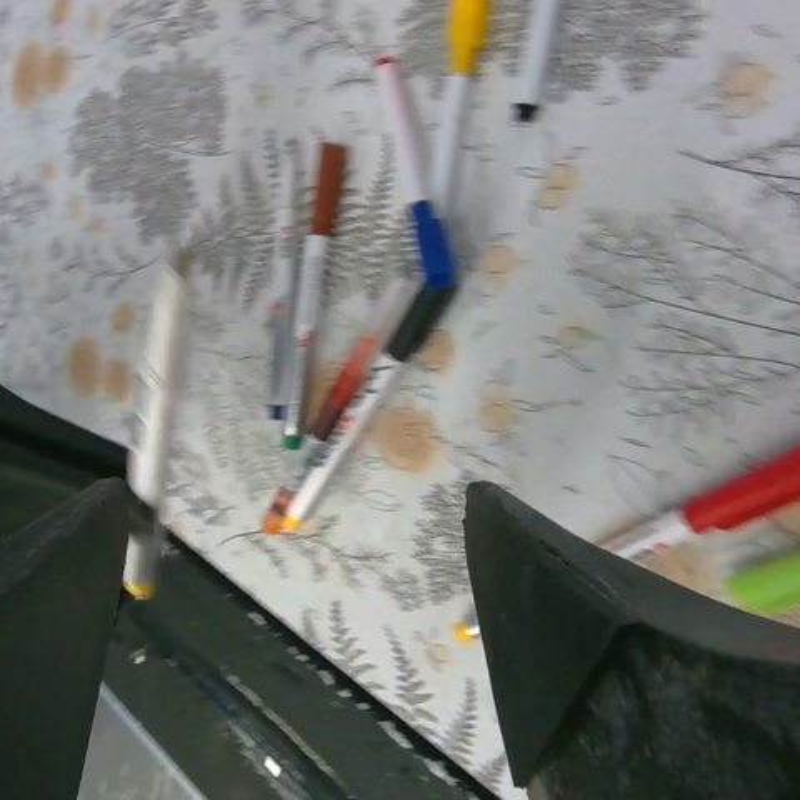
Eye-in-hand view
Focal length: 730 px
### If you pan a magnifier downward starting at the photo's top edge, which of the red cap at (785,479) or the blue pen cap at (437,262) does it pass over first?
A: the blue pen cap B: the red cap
A

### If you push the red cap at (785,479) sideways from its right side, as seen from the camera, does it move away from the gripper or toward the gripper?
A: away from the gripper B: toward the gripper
B

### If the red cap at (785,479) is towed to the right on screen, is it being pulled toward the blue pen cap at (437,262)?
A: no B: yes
A

